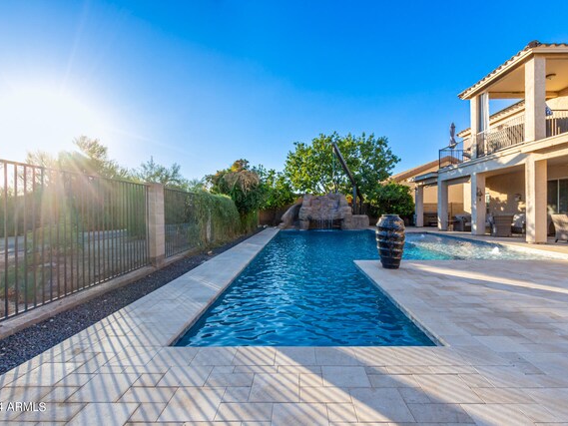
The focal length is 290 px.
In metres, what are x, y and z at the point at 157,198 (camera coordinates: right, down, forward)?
(-3.04, -0.36, 7.06)

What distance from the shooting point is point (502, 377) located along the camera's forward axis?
2188 millimetres

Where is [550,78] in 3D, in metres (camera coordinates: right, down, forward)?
(11.21, -5.66, 11.57)

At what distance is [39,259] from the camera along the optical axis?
22.0 feet

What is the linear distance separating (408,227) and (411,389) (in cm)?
1800

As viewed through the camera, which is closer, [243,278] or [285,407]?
[285,407]

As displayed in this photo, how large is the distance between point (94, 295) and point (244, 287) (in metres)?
2.45

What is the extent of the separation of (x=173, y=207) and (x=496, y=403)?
8033 millimetres

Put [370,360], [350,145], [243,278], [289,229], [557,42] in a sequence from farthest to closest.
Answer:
[350,145], [289,229], [557,42], [243,278], [370,360]

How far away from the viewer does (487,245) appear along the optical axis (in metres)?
10.5

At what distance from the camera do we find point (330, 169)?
24893mm

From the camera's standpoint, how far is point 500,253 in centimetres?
879

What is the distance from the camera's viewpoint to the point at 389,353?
2.67 meters

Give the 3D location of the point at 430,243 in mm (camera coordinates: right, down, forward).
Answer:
(6032, 1267, 11488)

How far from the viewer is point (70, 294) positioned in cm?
448

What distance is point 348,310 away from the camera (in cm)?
430

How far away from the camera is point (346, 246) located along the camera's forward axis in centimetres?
1154

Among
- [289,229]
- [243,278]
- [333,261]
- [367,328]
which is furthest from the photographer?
[289,229]

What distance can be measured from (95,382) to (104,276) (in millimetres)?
3550

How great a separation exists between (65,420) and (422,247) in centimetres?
1110

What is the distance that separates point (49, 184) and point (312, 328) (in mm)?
4216

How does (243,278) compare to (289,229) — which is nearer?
(243,278)
